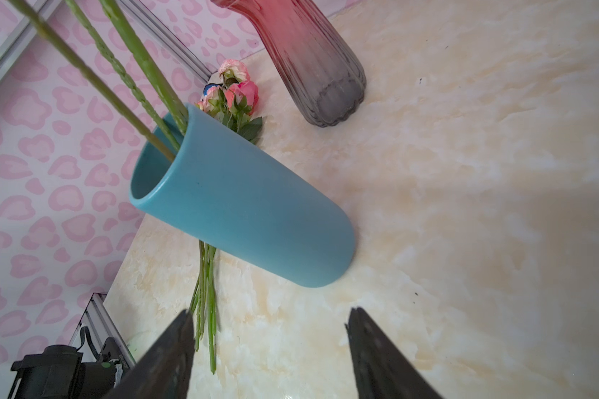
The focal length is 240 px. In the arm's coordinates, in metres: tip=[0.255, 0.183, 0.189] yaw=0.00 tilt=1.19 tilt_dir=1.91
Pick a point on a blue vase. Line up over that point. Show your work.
Blue vase: pixel (244, 199)
Where the gripper would land: (398, 343)
Gap right in the picture: about -0.032 m
Gap up in the picture: about 0.072 m
Picture right, in the arm's axes = (cos(yaw), sin(yaw)) = (cos(0.00), sin(0.00)) = (1.000, 0.000)
Picture up, in the arm's axes = (-sin(yaw), cos(yaw)) = (0.000, 1.000)
Move = gap right * picture right + gap up * picture up = -0.032 * (1.000, 0.000) + 0.072 * (0.000, 1.000) = (-0.032, 0.072) m
Goal = tip + move = (0.255, 0.183) + (-0.032, 0.072) = (0.223, 0.255) m
Length of the move = sqrt((-0.032)^2 + 0.072^2) = 0.079 m
Lined up already (within 0.02 m)? 0.079 >= 0.02, so no
